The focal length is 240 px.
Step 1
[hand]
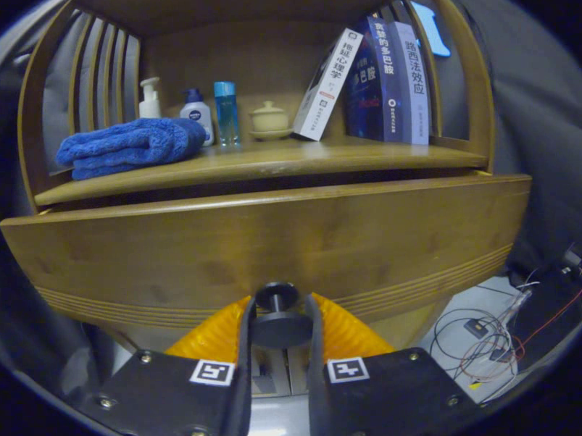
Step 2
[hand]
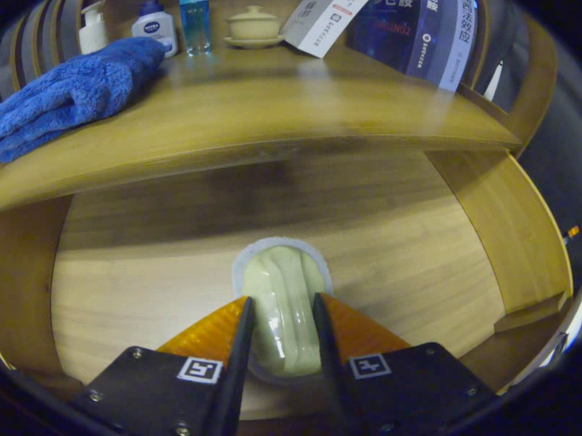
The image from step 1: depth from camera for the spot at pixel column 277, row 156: approximately 211 millimetres
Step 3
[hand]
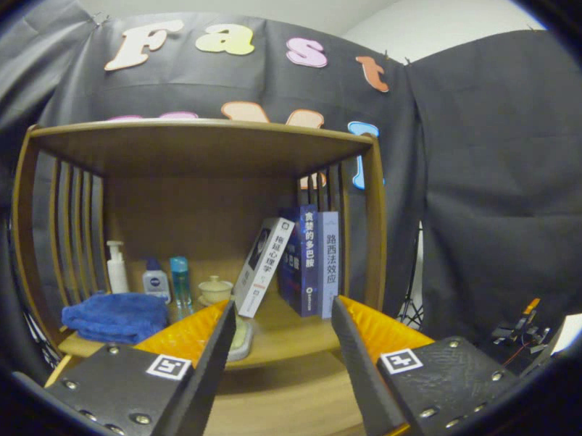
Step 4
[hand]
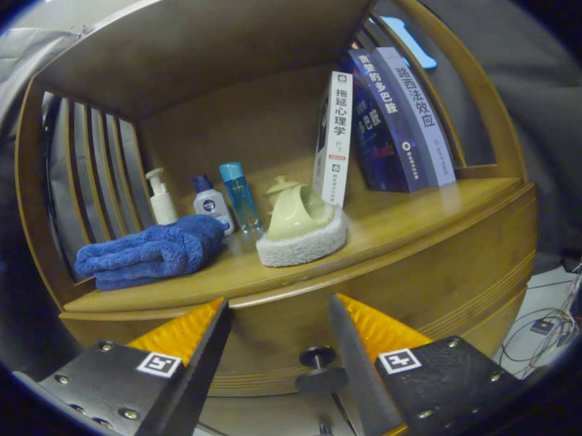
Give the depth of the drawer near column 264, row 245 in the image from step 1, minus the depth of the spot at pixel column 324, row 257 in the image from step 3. -310 millimetres
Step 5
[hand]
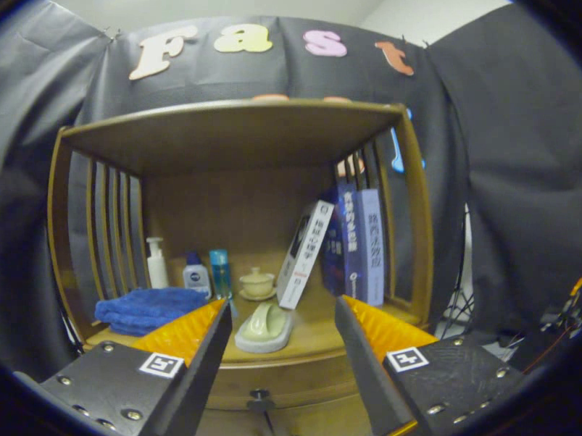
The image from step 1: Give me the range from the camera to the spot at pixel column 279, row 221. approximately 128 millimetres
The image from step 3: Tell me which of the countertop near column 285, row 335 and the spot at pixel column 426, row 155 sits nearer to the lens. the countertop near column 285, row 335
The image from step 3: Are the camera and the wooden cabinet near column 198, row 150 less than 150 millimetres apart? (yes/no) no
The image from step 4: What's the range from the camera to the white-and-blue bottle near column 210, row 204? approximately 427 millimetres
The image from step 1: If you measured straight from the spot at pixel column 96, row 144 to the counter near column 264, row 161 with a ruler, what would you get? approximately 199 millimetres
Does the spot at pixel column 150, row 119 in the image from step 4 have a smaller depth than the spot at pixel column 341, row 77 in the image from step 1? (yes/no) no
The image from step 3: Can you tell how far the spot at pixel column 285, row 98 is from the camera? approximately 732 millimetres
